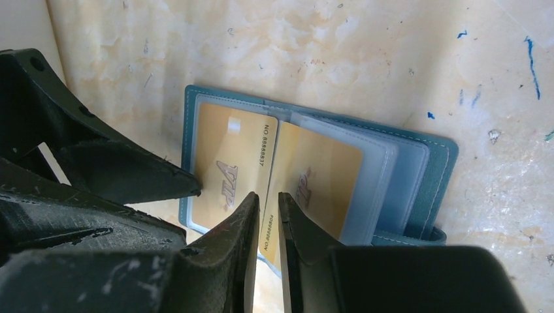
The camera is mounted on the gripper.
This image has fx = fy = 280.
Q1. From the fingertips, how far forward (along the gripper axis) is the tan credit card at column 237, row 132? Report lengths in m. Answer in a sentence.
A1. Along the tool axis, the tan credit card at column 237, row 132 sits beyond the tool tip by 0.044m.

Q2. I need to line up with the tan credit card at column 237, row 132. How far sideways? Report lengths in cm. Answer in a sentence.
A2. Centering the tool tip on the tan credit card at column 237, row 132 calls for a sideways translation of 2.0cm left.

